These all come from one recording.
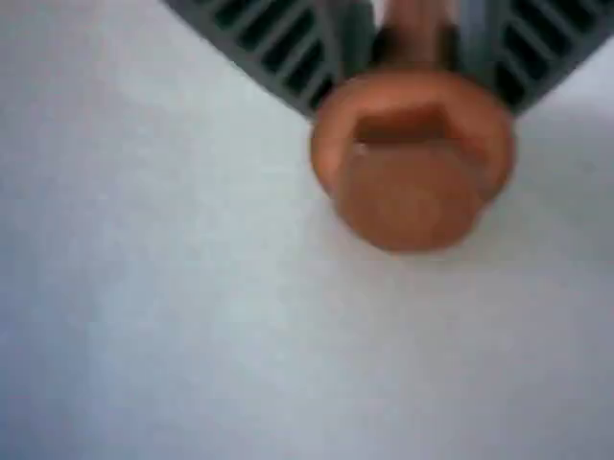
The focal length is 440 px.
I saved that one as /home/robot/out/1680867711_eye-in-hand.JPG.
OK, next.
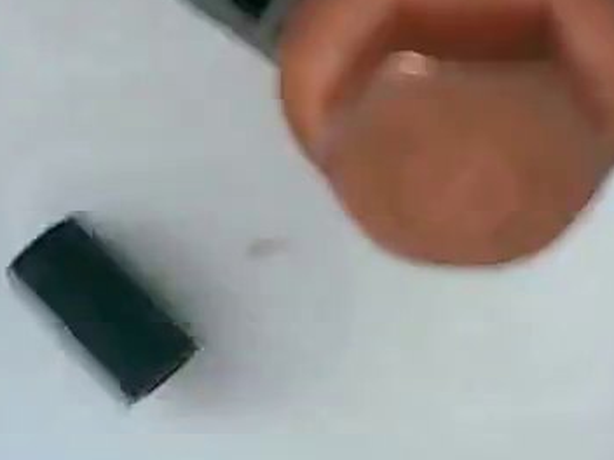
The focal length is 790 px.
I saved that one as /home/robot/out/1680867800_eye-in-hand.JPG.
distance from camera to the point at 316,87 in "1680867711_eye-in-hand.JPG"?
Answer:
Somewhere near 0.071 m.
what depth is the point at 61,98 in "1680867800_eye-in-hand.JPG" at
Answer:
Around 0.289 m.
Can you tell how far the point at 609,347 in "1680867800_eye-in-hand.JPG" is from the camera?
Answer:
Depth: 0.329 m.
